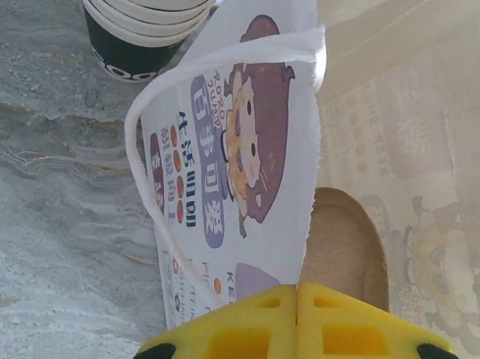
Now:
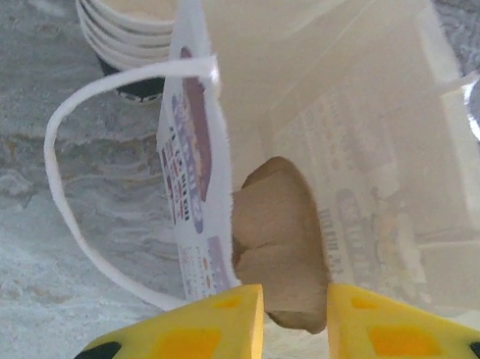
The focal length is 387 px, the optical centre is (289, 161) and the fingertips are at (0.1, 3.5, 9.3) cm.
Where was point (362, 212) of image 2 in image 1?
[393, 223]
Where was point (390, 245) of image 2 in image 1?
[430, 265]
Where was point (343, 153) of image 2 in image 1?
[375, 155]
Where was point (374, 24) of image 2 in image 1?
[458, 7]
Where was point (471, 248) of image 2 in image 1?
out of view
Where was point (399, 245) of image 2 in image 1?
[443, 266]
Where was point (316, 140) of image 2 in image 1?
[338, 138]
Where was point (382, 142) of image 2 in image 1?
[438, 146]
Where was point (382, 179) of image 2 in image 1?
[431, 187]
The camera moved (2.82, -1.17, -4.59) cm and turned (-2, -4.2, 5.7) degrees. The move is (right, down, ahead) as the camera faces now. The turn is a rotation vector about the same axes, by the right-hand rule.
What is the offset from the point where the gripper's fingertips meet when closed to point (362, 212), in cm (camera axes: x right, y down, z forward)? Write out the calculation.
Same point in image 1: (393, 223)
Lens distortion: small
Without the rotation = (393, 223) rotated by (2, 4.2, -5.7) degrees = (429, 198)
Parallax in x = 429 - 362 = 67 px
Pixels from centre = 429 - 289 = 140 px
Depth = (focal length · move right - pixels from centre · move ahead) / parallax = (387 · 2.82 - 140 · (-4.59)) / 67 = (1091.34 - (-642.6)) / 67 = 1733.94 / 67 = 25.9 cm
Right of the camera = (x - centre x) · depth / focal length = (362 - 289) · 25.9 / 387 = 4.9 cm
Down from the camera = (y - centre y) · depth / focal length = (212 - 161) · 25.9 / 387 = 3.4 cm
From the fingertips = (right, down, depth) - fingertips = (4.9, 3.4, 25.9) - (0.1, 3.5, 9.3) = (4.8, -0.1, 16.6) cm
Between the fingers? no
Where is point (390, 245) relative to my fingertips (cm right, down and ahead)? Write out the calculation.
Same point in image 1: (430, 265)
Lens distortion: small
Without the rotation = (430, 265) rotated by (2, 4.2, -5.7) degrees = (471, 237)
Parallax in x = 471 - 390 = 81 px
Pixels from centre = 471 - 289 = 182 px
Depth = (focal length · move right - pixels from centre · move ahead) / parallax = (387 · 2.82 - 182 · (-4.59)) / 81 = (1091.34 - (-835.38)) / 81 = 1926.72 / 81 = 23.8 cm
Right of the camera = (x - centre x) · depth / focal length = (390 - 289) · 23.8 / 387 = 6.2 cm
Down from the camera = (y - centre y) · depth / focal length = (245 - 161) · 23.8 / 387 = 5.2 cm
From the fingertips = (right, down, depth) - fingertips = (6.2, 5.2, 23.8) - (0.1, 3.5, 9.3) = (6.1, 1.7, 14.5) cm
Between the fingers? no
